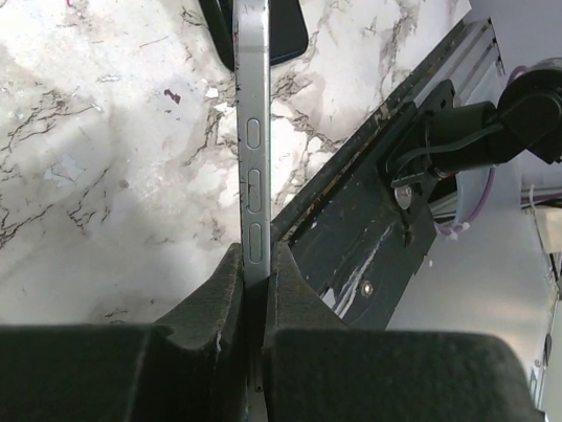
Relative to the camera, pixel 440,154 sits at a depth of 384 mm.
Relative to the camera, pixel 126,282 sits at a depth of 185 mm.
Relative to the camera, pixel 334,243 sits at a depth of 301 mm.
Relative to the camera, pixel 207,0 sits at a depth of 215 mm.
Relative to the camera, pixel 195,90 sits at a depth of 217 mm.
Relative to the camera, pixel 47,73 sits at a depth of 164 mm.
